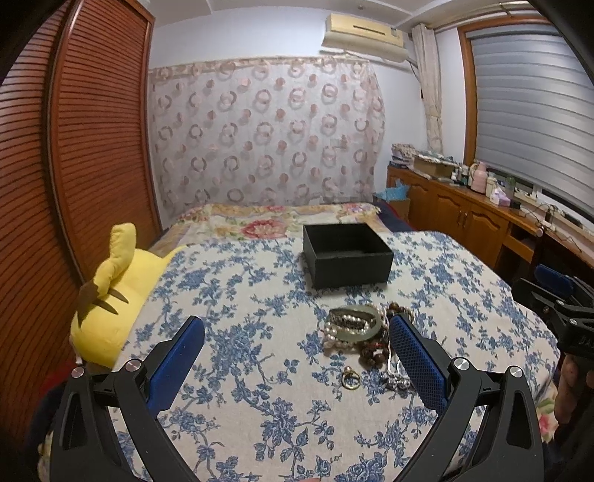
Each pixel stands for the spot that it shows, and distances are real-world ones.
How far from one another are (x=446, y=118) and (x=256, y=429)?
256.4cm

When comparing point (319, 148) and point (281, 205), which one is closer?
point (319, 148)

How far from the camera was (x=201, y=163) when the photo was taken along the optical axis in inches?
75.71

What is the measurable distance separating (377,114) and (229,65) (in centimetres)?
152.5

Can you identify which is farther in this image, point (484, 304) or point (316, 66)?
point (316, 66)

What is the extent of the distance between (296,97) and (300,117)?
21.0 centimetres

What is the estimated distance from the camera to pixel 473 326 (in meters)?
0.255

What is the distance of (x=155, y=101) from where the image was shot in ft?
4.988

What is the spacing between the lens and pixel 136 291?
0.494 metres

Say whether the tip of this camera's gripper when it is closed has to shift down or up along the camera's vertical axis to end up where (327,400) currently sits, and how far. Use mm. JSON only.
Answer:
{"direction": "down", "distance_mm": 113}

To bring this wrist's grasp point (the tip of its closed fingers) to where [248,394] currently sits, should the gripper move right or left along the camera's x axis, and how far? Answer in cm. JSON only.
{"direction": "left", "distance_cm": 4.9}

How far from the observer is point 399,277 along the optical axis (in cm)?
37.3

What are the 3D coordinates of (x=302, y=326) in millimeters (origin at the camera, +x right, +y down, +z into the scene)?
(8, 95, 286)

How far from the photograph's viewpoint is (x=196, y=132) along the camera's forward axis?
5.830ft

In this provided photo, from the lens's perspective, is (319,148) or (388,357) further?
(319,148)

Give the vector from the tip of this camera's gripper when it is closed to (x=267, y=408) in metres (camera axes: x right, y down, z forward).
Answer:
(-0.028, 0.118, 0.054)

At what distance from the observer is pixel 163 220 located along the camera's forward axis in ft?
6.938

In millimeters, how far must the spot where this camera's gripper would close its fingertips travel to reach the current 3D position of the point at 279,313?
185

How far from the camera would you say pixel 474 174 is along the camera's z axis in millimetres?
1304

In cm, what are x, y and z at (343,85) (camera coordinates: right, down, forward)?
(45.5, -162.8, 175.0)

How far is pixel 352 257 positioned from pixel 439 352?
0.857ft

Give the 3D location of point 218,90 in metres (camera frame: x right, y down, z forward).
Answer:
(-0.717, -1.491, 1.625)

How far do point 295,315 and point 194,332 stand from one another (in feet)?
0.713

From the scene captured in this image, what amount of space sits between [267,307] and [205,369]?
12.8 centimetres

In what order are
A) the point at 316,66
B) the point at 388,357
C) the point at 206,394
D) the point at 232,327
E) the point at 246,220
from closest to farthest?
the point at 206,394 → the point at 388,357 → the point at 232,327 → the point at 246,220 → the point at 316,66

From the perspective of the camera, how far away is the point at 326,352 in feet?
0.813

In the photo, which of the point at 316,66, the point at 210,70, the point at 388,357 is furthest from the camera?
the point at 316,66
